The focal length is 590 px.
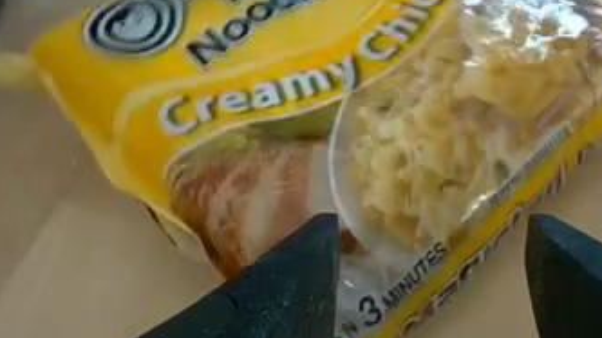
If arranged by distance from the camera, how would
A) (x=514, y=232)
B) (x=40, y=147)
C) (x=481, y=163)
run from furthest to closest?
1. (x=40, y=147)
2. (x=514, y=232)
3. (x=481, y=163)

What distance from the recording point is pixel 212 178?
0.400 ft

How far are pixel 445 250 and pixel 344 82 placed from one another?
0.04 m

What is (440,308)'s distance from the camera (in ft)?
0.44

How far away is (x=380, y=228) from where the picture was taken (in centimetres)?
11.5

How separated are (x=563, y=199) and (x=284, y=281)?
9.6 cm

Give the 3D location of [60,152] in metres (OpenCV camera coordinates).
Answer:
(-0.066, -0.005, 0.171)

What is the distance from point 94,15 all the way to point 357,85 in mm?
68

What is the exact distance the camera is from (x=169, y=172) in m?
0.12

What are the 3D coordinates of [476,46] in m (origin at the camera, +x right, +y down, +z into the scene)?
(0.041, -0.029, 0.131)

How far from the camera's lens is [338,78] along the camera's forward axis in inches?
5.14

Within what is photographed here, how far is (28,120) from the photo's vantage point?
178 mm

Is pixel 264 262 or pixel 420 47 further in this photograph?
pixel 420 47

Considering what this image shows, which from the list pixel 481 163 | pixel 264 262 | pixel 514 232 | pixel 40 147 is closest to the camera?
pixel 264 262

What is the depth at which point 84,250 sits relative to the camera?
15.5cm

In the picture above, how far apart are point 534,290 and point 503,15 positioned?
0.228 feet

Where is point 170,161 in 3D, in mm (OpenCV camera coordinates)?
(-26, -2, 126)

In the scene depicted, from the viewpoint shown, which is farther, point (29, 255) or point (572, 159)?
point (29, 255)

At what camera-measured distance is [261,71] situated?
0.438ft

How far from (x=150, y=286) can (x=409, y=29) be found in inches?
3.44

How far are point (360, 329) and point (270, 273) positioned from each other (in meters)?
0.04

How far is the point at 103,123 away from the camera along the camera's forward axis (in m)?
0.13

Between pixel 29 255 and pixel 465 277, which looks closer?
pixel 465 277
